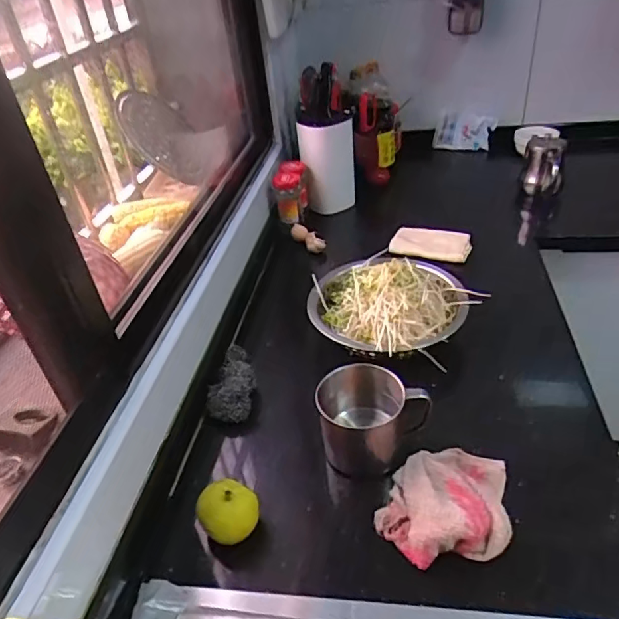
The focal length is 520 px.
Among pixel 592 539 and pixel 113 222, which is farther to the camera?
pixel 113 222

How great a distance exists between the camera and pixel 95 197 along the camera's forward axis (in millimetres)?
1103

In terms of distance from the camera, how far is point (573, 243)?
1160 mm

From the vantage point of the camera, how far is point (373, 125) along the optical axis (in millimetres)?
1536

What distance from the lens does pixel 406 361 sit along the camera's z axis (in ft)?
2.73

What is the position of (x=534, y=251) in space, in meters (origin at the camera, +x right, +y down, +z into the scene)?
(0.513, -0.132, 1.179)

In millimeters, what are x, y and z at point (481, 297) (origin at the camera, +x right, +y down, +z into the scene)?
(294, -21, 887)

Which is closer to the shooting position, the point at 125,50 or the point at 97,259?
the point at 97,259

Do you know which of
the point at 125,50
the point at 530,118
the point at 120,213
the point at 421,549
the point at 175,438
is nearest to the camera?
the point at 421,549

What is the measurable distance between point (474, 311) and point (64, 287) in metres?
0.64

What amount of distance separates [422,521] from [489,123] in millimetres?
1391

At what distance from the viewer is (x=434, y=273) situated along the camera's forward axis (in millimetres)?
965

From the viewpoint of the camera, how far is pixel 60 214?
512 mm

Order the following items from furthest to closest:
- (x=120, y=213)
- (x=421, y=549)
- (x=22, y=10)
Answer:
(x=120, y=213) → (x=22, y=10) → (x=421, y=549)

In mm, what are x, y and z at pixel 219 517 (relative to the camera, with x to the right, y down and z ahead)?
(-106, 246, 612)

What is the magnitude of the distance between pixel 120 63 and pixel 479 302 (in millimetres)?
923

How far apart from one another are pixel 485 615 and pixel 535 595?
0.06m

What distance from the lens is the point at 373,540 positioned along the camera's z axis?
0.62m

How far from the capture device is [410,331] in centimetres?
83.0

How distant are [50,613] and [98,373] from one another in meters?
0.28

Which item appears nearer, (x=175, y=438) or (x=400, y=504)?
(x=400, y=504)

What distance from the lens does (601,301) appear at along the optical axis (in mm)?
1296

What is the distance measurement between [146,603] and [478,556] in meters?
0.38
